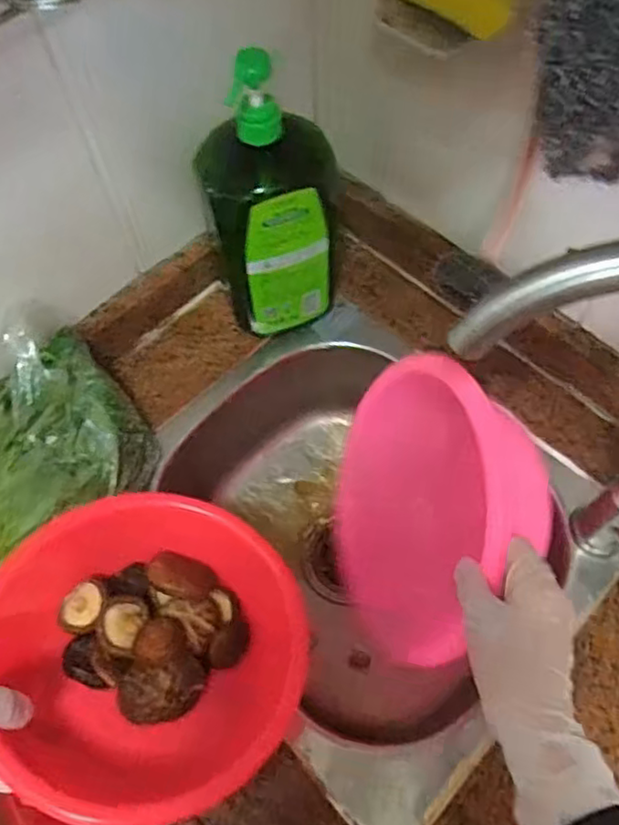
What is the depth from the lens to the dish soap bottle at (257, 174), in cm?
59.4
